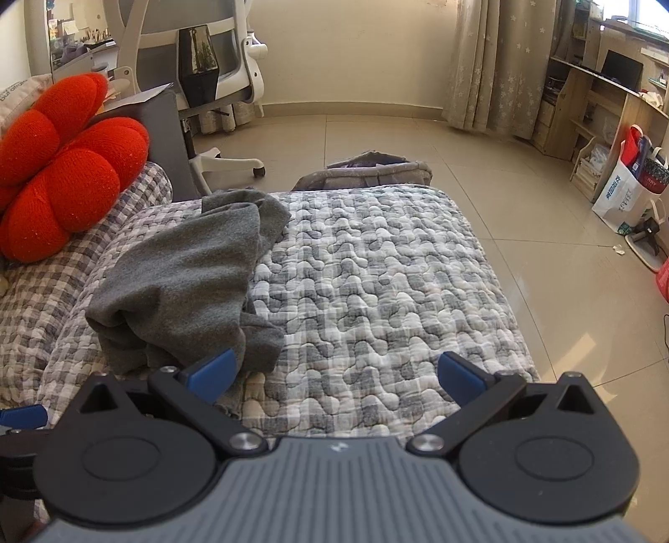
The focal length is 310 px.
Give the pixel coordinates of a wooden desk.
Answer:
[606, 104]

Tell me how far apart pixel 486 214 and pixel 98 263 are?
124.1 centimetres

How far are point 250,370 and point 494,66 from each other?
2.064 m

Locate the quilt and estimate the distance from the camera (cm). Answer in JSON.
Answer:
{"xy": [376, 267], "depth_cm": 32.6}

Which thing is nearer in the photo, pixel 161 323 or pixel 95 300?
pixel 161 323

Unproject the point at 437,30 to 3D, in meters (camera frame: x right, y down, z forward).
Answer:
(0.657, -1.605, 1.469)

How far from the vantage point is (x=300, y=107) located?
1865mm

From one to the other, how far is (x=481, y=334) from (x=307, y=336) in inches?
6.42

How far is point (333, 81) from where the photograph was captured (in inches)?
69.94

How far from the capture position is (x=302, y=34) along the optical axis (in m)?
1.520

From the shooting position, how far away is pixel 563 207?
1216 mm

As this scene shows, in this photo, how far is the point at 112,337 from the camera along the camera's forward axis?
21.9 cm

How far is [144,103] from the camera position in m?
0.510

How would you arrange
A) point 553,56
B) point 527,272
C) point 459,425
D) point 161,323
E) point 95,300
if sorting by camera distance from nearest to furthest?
point 459,425
point 161,323
point 95,300
point 527,272
point 553,56

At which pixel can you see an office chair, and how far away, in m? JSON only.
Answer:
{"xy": [200, 62], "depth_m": 0.692}

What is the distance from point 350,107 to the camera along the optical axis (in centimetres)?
189.4

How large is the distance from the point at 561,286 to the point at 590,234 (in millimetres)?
531

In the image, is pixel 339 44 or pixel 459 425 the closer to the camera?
pixel 459 425

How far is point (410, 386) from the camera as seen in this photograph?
23.4 centimetres

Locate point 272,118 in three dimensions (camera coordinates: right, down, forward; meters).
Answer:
(-0.434, -1.074, 1.881)
